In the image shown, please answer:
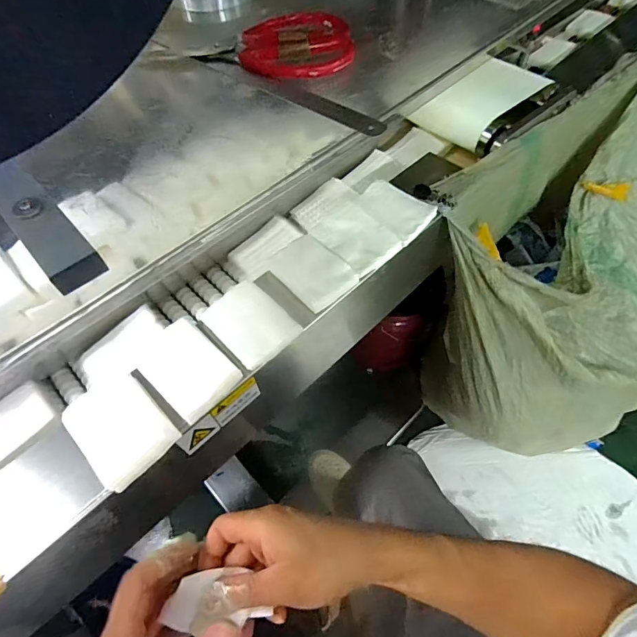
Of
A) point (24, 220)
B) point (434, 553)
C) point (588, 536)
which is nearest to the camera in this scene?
point (24, 220)

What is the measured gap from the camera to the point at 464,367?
89.0cm

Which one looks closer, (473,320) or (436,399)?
(473,320)

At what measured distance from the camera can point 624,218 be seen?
0.90 m

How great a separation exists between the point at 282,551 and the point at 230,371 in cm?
18.0

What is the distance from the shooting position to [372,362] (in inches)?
52.68

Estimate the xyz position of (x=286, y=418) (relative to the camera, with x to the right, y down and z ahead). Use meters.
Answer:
(-0.105, 0.323, 1.342)

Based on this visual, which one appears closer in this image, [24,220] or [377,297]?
[24,220]

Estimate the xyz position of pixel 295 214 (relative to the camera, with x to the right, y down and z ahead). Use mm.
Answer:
(-37, -164, 645)

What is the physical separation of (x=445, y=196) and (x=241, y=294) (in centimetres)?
32.4

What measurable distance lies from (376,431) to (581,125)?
0.98 meters

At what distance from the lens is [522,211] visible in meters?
0.87

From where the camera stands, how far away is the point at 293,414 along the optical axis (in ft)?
4.44

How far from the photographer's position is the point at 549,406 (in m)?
0.91

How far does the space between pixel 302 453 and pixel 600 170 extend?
1.09 meters

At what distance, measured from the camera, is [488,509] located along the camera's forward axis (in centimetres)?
120.6

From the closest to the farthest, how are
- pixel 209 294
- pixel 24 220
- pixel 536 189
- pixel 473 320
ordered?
pixel 24 220
pixel 209 294
pixel 473 320
pixel 536 189

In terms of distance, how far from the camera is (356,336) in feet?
4.35

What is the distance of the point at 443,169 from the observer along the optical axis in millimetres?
639

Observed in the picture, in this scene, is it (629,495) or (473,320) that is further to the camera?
(629,495)

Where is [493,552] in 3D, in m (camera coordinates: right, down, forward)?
(0.151, 0.202, 0.358)

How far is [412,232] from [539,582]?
392 millimetres

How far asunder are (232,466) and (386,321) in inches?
24.45
